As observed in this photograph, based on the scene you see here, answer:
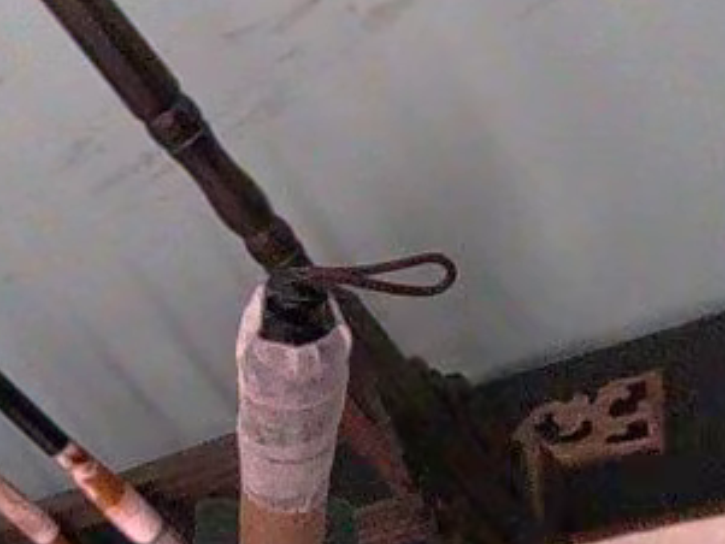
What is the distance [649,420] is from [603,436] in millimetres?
17

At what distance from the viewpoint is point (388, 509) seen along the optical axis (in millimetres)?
303

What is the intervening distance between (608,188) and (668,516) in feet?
0.37

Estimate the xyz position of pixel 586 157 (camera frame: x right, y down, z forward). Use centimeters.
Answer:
(7.8, -4.1, 34.6)

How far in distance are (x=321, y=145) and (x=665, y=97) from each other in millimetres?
120

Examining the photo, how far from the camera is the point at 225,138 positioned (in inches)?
14.27

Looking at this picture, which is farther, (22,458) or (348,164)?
(22,458)

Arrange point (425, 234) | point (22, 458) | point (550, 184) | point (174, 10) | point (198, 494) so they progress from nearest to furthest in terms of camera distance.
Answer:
point (198, 494)
point (174, 10)
point (550, 184)
point (425, 234)
point (22, 458)

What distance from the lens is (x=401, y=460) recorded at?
26.3 cm

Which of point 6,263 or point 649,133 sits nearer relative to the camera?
point 649,133

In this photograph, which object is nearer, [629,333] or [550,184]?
[550,184]

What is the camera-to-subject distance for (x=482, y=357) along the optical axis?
0.42m

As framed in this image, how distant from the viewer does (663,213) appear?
357 mm

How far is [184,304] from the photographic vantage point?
426 millimetres

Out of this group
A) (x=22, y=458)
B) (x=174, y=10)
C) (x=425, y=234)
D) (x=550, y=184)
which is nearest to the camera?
(x=174, y=10)

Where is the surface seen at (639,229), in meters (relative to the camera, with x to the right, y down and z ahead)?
(0.100, -0.016, 0.364)

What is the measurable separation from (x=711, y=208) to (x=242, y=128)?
171 millimetres

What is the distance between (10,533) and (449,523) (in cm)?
16.4

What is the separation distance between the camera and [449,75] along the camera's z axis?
1.089 ft

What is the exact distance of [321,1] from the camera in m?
0.32

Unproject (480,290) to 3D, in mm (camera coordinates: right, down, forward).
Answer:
(46, 7, 394)

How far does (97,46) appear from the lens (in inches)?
8.20

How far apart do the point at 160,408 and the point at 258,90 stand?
0.20 metres
